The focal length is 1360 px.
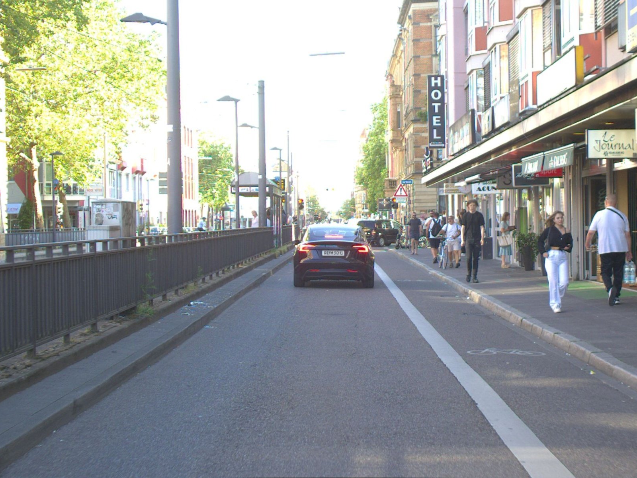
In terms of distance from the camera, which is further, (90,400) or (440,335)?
(440,335)

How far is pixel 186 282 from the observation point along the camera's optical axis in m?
21.0

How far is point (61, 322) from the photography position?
1212cm

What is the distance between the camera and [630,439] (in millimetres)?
9989

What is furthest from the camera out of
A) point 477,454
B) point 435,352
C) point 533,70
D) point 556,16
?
point 533,70

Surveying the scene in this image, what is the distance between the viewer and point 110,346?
14117 millimetres

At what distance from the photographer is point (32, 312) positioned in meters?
11.1

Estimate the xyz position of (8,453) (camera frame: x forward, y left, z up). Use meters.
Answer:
(8.27, 1.87, -1.29)

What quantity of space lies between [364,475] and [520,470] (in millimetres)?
1037

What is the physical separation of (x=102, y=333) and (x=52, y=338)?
7.26ft

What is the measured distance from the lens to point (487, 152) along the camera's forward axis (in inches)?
1825

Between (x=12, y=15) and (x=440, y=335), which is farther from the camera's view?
(x=12, y=15)

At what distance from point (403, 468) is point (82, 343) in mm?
5168

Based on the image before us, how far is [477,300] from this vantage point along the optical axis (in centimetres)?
2927

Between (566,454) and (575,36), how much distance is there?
2038cm

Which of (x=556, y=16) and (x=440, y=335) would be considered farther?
(x=556, y=16)

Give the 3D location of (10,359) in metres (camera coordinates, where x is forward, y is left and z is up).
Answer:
(10.36, 2.33, -0.91)

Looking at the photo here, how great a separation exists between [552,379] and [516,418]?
10.9ft

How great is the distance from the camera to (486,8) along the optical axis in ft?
155

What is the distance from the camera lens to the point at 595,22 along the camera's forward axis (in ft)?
91.1

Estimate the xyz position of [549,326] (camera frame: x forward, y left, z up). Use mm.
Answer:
(20027, -3394, -1282)

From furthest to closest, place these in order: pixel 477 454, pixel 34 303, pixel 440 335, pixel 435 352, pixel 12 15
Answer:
1. pixel 12 15
2. pixel 440 335
3. pixel 435 352
4. pixel 34 303
5. pixel 477 454

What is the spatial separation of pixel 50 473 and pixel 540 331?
12099 millimetres
